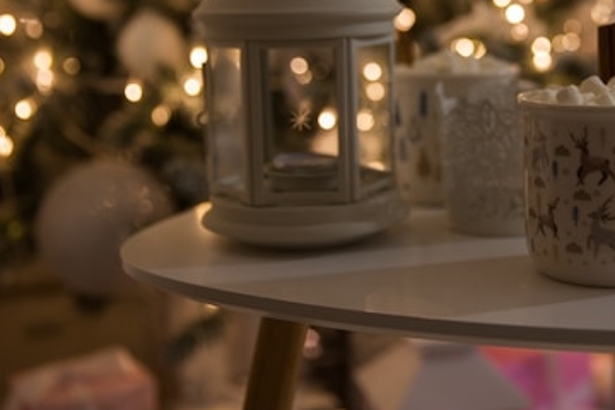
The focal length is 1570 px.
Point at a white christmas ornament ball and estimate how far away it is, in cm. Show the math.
Position in the image: (96, 222)
Edges: (58, 277), (135, 166)
Size in the image = √((135 − 58)² + (277 − 166)²) = 135 px
Real size ≈ 13.0 cm
Depth = focal length × real size ÷ size in the image = 1570 × 13.0 ÷ 135 = 151.2 cm
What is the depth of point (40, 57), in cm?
175.3
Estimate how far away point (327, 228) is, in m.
0.988
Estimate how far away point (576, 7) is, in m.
1.825
